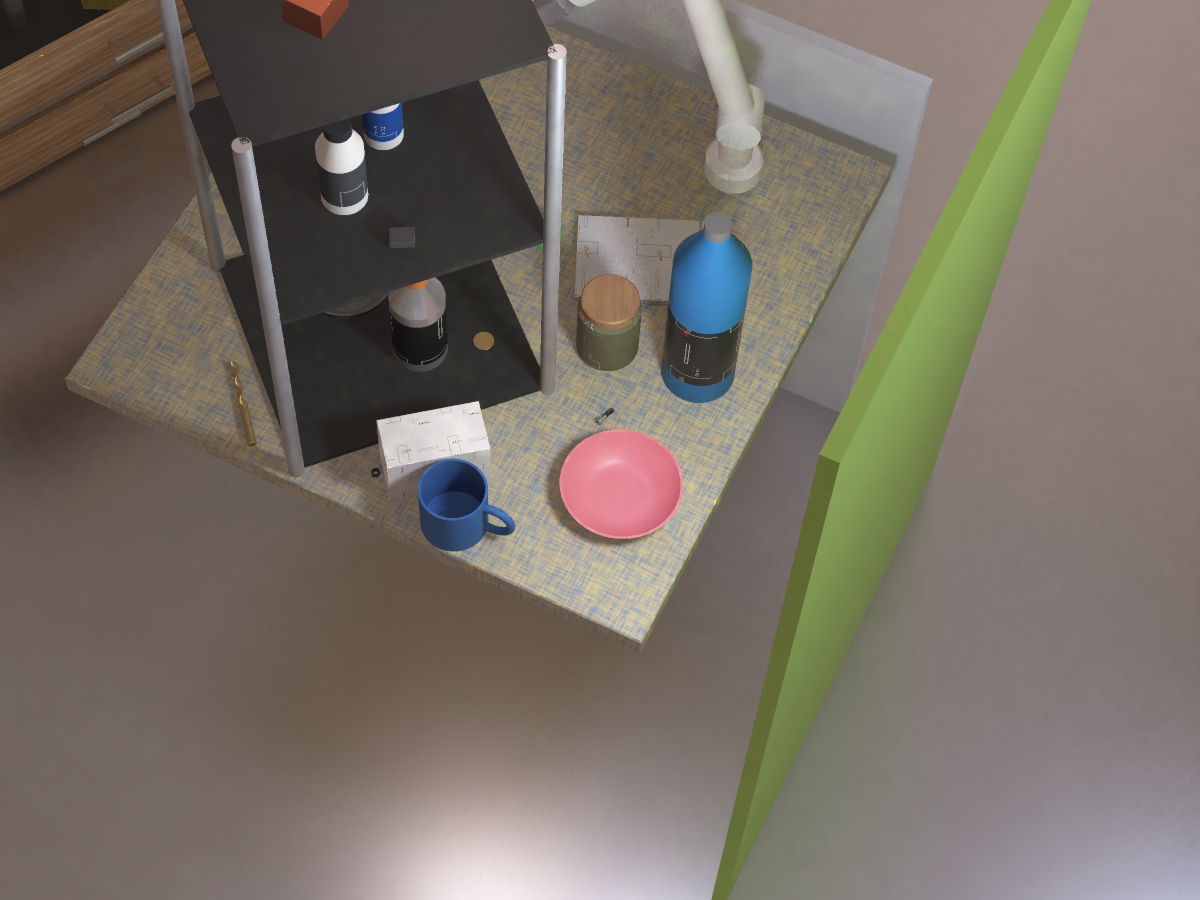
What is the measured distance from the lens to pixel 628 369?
2769mm

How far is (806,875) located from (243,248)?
127.0 cm

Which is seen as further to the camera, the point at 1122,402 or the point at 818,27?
the point at 818,27

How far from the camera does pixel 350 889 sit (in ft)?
10.364

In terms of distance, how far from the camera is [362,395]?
8.959ft

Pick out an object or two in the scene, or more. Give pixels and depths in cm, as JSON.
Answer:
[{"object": "jar", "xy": [608, 322], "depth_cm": 267.3}]

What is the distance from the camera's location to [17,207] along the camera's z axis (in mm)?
3676

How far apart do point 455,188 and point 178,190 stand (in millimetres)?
1316

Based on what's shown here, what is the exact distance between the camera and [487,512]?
259.8 cm

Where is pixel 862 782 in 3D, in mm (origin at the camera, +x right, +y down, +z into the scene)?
(368, 466, 3259)

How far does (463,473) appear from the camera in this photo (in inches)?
103.79

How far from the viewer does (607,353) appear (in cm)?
272.4

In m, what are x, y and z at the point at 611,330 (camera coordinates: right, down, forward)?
(0.013, -0.138, 2.687)

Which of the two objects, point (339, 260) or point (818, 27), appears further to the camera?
point (818, 27)

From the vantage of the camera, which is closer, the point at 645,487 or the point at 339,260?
the point at 339,260

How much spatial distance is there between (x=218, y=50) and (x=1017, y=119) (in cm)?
78.1

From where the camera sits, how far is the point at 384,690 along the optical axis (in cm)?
330.1

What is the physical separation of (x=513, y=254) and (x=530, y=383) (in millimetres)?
188
